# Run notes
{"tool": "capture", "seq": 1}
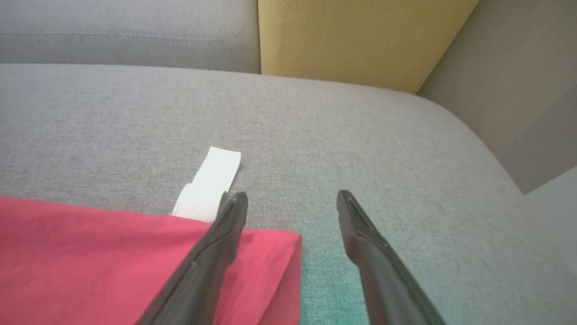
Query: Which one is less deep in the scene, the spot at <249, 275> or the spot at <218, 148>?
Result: spot at <249, 275>
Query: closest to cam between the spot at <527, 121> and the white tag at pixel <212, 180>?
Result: white tag at pixel <212, 180>
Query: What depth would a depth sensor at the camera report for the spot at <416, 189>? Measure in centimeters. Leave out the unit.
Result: 18.7
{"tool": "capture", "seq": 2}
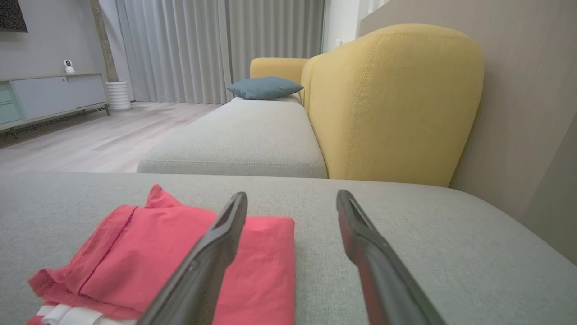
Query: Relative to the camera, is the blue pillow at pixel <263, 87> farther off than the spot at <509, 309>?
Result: yes
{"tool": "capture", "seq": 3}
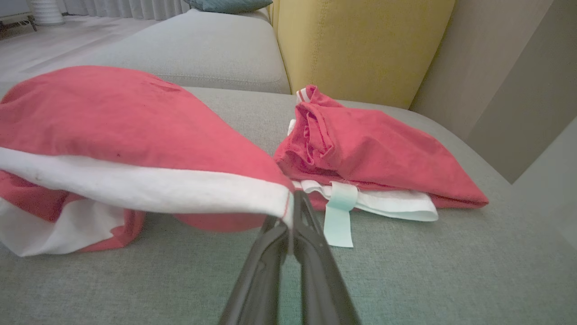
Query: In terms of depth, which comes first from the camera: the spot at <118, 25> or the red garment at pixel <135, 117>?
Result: red garment at pixel <135, 117>
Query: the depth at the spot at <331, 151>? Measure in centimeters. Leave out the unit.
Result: 18.6
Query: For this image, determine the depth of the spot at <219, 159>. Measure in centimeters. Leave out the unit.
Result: 11.0
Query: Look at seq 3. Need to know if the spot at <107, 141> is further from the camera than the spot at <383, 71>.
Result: no
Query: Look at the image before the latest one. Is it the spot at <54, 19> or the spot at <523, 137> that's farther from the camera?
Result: spot at <54, 19>
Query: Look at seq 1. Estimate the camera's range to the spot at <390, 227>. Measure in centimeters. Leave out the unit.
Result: 16.0
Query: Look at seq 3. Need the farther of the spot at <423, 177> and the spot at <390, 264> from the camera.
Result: spot at <423, 177>
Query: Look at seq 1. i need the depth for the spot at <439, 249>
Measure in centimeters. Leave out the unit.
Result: 15.8
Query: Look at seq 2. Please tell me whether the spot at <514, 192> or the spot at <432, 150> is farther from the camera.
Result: spot at <432, 150>
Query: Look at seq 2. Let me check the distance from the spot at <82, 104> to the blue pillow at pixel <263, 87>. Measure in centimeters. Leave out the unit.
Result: 210.8
